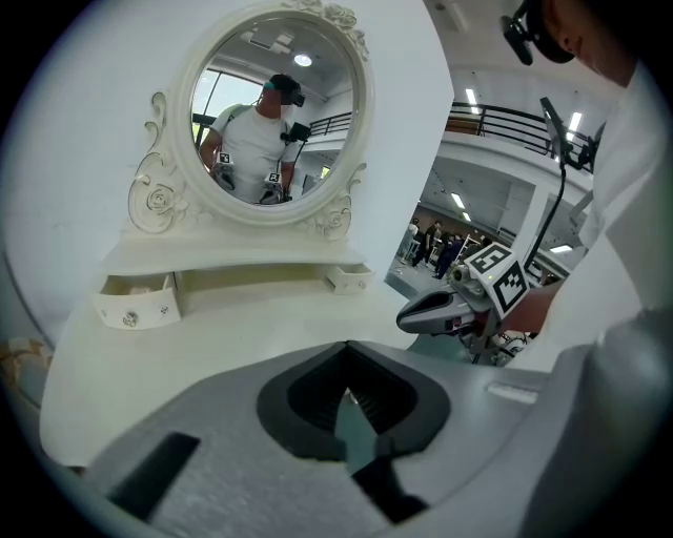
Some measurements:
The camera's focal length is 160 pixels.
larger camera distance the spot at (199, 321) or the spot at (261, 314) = The spot at (261, 314).
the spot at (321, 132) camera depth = 16.9 inches.
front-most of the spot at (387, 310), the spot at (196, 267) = The spot at (196, 267).
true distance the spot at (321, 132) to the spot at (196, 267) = 21.0 inches.
